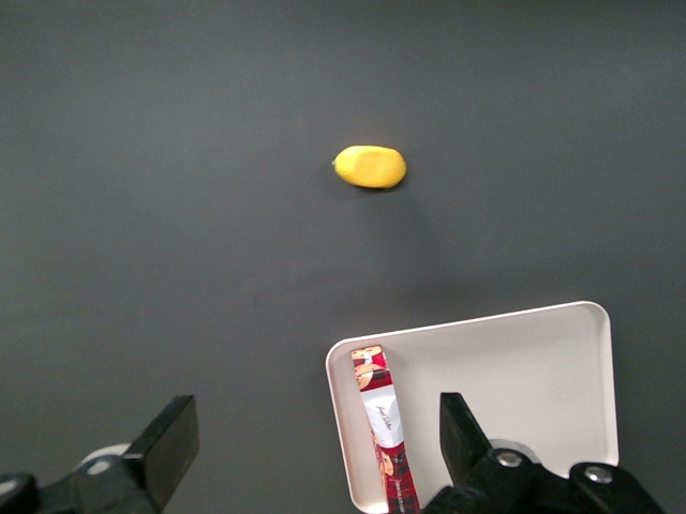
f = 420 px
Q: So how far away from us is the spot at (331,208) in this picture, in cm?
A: about 53.1 centimetres
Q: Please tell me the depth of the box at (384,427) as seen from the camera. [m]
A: about 0.489 metres
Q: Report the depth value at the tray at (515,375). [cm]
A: about 56.1 centimetres
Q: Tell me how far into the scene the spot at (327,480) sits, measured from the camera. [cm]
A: about 59.0 centimetres
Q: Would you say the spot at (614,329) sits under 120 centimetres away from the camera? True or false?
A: true
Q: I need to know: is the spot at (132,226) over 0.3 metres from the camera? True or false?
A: true
